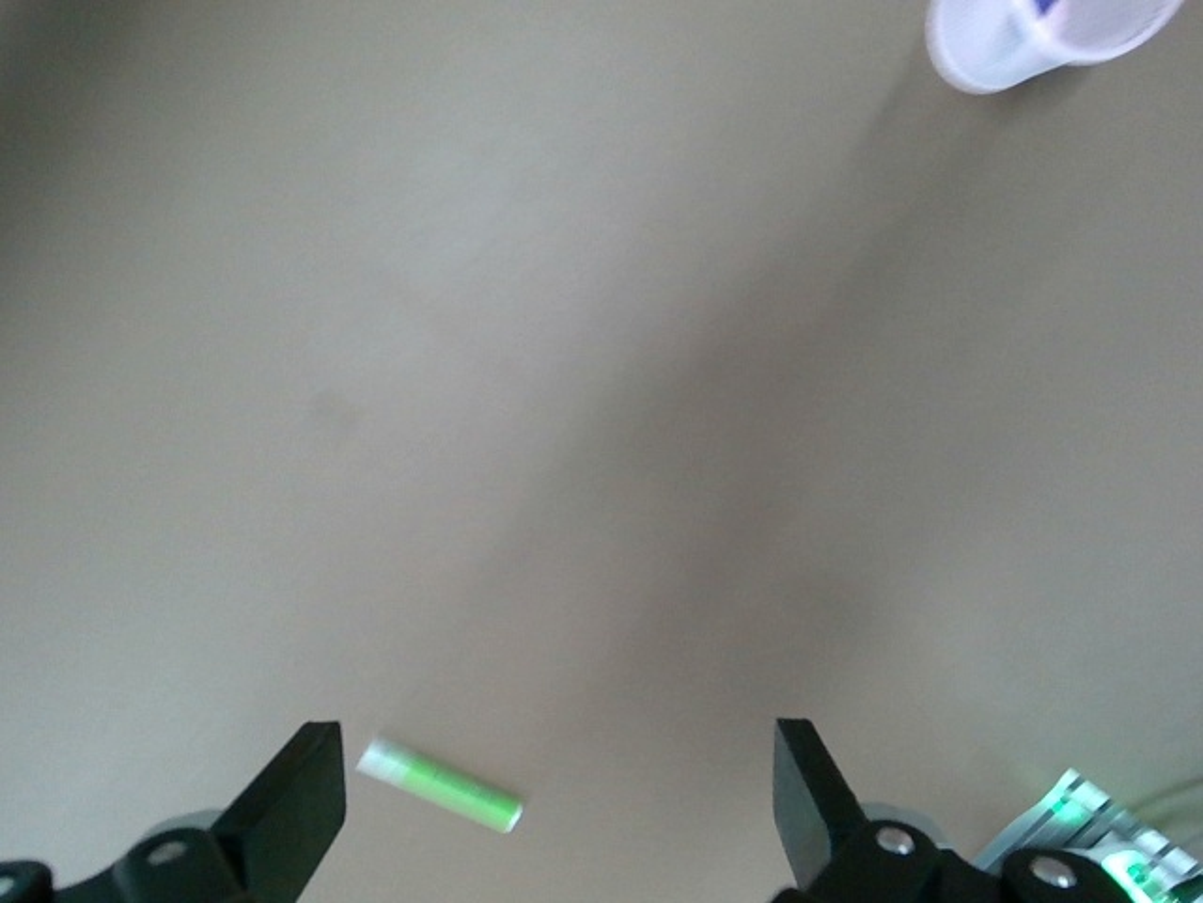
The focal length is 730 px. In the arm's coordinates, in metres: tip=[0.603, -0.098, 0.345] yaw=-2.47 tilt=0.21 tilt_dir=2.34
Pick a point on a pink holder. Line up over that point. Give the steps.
Pink holder: at (1038, 44)
Going straight down, the gripper lands at: (579, 399)
Offset right in the image ≈ 0.253 m
Offset up in the image ≈ 0.200 m
Image right, in the arm's axes = (cos(yaw), sin(yaw)) = (cos(-2.47), sin(-2.47)) = (-0.783, -0.622)
Image up, in the arm's axes = (-sin(yaw), cos(yaw)) = (0.622, -0.783)
Move = offset right × image right + offset up × image up = 0.253 × (-0.783, -0.622) + 0.200 × (0.622, -0.783) = (-0.074, -0.314) m
New position = tip + move = (0.603, -0.098) + (-0.074, -0.314) = (0.529, -0.412) m
Length of the move = √((-0.074)² + (-0.314)²) = 0.323 m
Lined up already (within 0.02 m)? 0.323 ≥ 0.02, so no
